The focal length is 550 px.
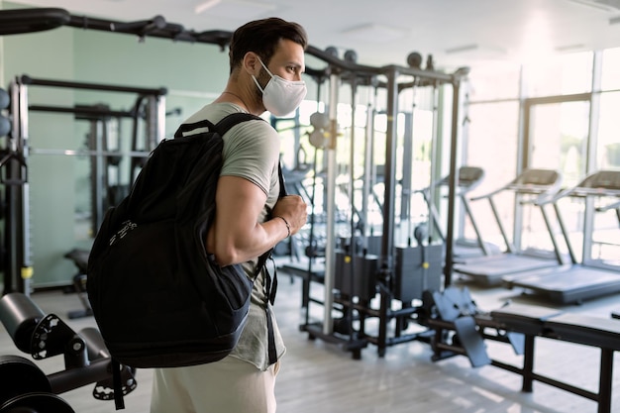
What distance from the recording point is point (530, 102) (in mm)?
8203

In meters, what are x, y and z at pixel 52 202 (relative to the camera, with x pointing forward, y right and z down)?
(5.68, -2.64, -0.04)

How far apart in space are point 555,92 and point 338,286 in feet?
17.7

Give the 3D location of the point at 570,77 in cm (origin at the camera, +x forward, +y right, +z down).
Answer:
(767, 362, -179)

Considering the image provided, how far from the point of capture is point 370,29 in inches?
240

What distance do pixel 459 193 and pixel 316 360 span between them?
3.90m

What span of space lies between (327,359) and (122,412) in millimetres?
1435

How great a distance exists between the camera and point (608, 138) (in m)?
7.24

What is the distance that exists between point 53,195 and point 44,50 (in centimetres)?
146

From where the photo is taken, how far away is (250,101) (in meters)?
1.27

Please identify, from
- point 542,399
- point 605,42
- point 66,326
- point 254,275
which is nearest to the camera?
point 254,275

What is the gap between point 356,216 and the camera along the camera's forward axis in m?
6.96

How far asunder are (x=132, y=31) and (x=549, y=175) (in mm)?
5251

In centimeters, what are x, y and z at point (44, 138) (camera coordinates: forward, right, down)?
(562, -270, -69)

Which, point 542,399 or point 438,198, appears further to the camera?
point 438,198

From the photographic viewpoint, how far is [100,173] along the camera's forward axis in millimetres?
5723

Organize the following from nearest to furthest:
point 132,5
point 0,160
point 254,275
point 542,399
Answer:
point 254,275
point 542,399
point 0,160
point 132,5

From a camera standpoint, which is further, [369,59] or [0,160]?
[369,59]

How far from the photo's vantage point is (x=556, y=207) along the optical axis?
21.5 feet

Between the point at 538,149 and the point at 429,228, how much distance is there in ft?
15.4

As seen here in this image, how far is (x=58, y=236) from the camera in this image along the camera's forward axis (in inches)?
226

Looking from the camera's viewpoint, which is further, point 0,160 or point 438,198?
point 438,198

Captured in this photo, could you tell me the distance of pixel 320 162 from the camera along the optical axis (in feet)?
26.8
